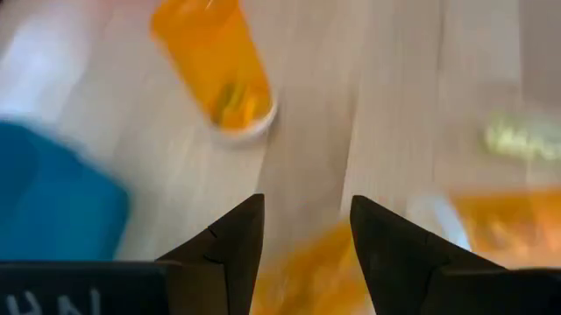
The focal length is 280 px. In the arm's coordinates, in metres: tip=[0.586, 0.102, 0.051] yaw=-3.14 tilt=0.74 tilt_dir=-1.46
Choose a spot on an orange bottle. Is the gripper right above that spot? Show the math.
Orange bottle: at (312, 276)
Spot straight below the gripper: (310, 226)
Gap right in the picture ≈ 0.001 m
Gap up in the picture ≈ -0.024 m
Picture right, in the arm's axes = (cos(yaw), sin(yaw)) = (cos(-3.14), sin(-3.14)) = (-1.000, -0.002)
Picture up, in the arm's axes = (-sin(yaw), cos(yaw)) = (0.002, -1.000)
Move = gap right * picture right + gap up * picture up = 0.001 * (-1.000, -0.002) + (-0.024) * (0.002, -1.000) = (-0.001, 0.024) m
Goal = tip + move = (0.586, 0.102) + (-0.001, 0.024) = (0.585, 0.126) m
Length of the move = sqrt((-0.001)^2 + 0.024^2) = 0.024 m
Lined up (within 0.02 m)? 0.024 >= 0.02, so no
